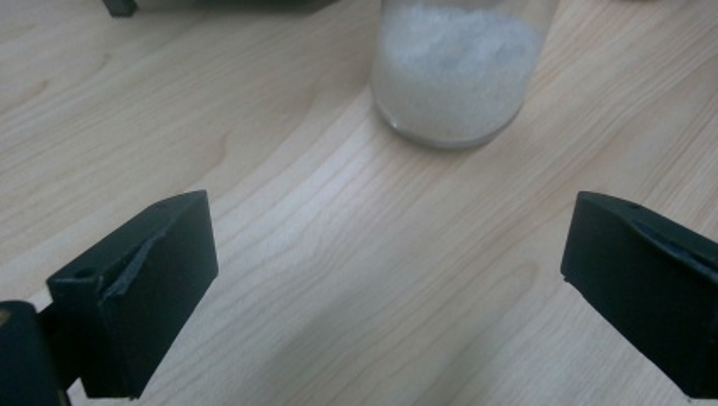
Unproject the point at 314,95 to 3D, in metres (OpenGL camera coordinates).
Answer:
(-0.031, 0.073, -0.250)

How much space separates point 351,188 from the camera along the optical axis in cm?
21.6

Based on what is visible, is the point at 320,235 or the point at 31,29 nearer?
the point at 320,235

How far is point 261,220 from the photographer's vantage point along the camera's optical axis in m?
0.208

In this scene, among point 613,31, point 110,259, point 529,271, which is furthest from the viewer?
point 613,31

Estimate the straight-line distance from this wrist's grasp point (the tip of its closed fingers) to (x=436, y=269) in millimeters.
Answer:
95

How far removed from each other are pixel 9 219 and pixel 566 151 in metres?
0.337

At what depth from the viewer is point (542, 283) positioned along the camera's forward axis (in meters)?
0.194

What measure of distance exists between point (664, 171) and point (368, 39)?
0.703 ft

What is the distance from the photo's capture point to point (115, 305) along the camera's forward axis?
5.9 cm

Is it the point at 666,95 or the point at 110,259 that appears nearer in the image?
the point at 110,259

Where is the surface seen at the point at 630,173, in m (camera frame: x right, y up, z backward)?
(0.167, 0.018, -0.224)

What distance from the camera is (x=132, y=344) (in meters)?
0.063

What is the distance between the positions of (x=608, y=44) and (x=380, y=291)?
0.833 feet

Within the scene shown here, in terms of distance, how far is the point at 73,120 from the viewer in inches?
9.61

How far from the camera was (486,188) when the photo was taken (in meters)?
0.216

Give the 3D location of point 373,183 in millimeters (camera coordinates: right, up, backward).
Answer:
(8, 12, -218)

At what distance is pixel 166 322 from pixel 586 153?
0.803ft

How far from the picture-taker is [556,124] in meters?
0.237

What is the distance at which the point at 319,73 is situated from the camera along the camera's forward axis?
0.259 m

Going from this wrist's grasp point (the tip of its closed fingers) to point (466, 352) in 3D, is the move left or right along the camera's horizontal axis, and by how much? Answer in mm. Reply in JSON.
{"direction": "right", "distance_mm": 42}

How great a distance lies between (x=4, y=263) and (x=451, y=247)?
0.247 metres

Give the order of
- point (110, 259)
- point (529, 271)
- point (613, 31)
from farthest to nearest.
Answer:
point (613, 31) → point (529, 271) → point (110, 259)

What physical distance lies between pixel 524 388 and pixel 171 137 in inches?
9.74

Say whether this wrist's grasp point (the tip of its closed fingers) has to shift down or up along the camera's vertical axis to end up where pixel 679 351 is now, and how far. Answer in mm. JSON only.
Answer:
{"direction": "down", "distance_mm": 25}

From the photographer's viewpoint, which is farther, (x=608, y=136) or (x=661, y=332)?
(x=608, y=136)

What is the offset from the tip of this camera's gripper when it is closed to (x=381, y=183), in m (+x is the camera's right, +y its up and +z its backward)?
(0.003, 0.014, -0.106)
